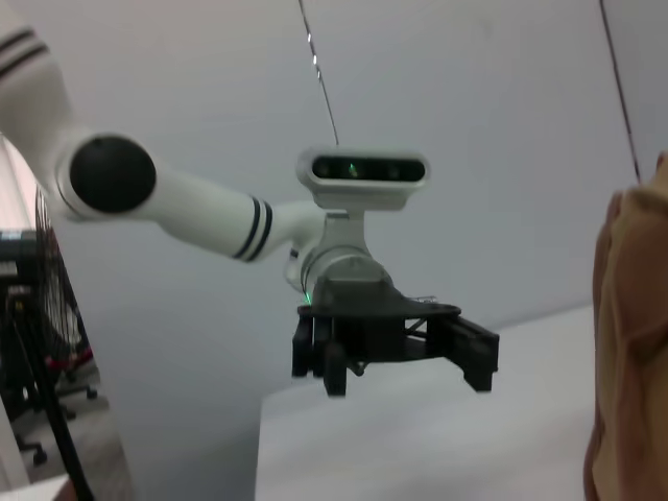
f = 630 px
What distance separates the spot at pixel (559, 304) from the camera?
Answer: 91 centimeters.
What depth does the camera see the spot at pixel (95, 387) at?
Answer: 464 centimeters.
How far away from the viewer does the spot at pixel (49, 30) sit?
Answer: 81 centimeters.
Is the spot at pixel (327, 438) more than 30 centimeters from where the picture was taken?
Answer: Yes.
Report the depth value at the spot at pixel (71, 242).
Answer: 84 centimeters.
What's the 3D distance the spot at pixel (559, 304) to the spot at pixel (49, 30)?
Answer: 78 centimeters.
